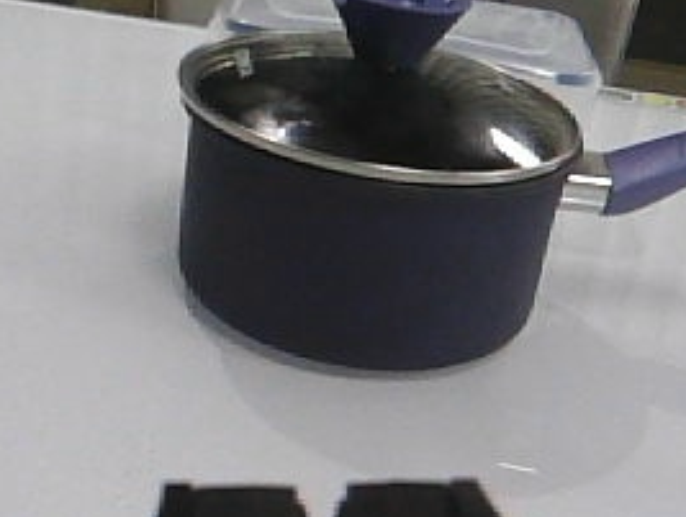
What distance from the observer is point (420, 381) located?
1.687 feet

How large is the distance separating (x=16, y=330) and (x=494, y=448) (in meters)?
0.192

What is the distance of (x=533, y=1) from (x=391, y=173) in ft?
3.032

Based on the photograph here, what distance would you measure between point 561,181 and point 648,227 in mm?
196

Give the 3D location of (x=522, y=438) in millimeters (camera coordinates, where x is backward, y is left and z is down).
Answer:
(-487, -69, 69)

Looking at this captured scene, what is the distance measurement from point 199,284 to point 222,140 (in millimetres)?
75

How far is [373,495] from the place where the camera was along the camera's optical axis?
4.40 inches

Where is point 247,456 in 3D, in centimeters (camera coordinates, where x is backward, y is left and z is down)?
(-44.8, 3.4, 7.0)

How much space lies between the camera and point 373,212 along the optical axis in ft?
1.557

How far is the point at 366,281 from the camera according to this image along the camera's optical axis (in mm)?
489

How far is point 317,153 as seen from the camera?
0.473 metres

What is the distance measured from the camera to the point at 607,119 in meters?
0.854

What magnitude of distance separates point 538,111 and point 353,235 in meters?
0.116

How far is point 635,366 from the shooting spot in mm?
554

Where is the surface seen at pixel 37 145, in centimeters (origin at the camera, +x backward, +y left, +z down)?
(-67.0, 16.4, -6.0)

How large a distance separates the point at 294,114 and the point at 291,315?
0.261ft

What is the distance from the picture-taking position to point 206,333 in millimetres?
520

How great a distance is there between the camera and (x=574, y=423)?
0.505m
